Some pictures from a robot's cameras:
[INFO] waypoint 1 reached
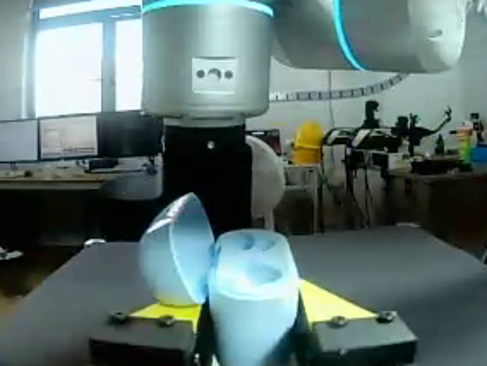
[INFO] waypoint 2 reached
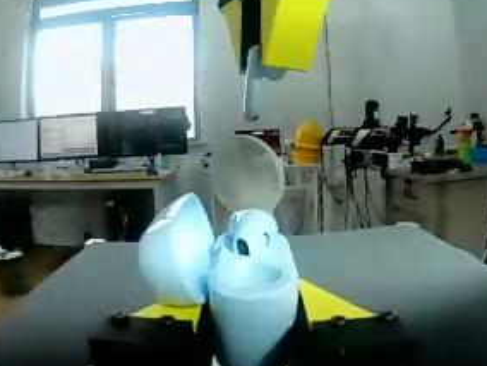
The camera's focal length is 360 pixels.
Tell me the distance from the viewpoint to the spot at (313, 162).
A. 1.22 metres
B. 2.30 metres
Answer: B. 2.30 metres
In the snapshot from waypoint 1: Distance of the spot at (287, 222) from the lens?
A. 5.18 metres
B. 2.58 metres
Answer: B. 2.58 metres
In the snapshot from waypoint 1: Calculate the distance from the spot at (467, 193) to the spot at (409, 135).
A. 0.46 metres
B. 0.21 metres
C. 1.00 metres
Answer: A. 0.46 metres
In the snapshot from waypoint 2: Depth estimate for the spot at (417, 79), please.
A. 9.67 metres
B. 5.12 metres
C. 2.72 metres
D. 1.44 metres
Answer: C. 2.72 metres
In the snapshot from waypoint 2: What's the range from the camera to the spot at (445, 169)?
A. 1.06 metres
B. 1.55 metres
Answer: B. 1.55 metres
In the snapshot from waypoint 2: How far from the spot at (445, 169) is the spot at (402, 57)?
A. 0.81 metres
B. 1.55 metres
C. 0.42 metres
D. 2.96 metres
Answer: B. 1.55 metres
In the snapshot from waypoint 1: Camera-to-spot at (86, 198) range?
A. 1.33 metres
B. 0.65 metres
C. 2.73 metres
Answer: C. 2.73 metres
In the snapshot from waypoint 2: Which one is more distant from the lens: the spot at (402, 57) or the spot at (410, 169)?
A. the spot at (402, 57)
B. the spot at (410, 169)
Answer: A. the spot at (402, 57)
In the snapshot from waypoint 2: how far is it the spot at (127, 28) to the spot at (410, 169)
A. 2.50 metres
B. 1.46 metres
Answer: A. 2.50 metres
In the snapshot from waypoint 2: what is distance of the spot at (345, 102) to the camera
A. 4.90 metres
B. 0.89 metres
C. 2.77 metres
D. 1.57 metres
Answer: C. 2.77 metres
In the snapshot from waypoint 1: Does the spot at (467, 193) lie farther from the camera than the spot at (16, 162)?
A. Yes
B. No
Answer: B. No
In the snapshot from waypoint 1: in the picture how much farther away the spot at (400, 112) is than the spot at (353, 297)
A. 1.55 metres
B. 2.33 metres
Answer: B. 2.33 metres
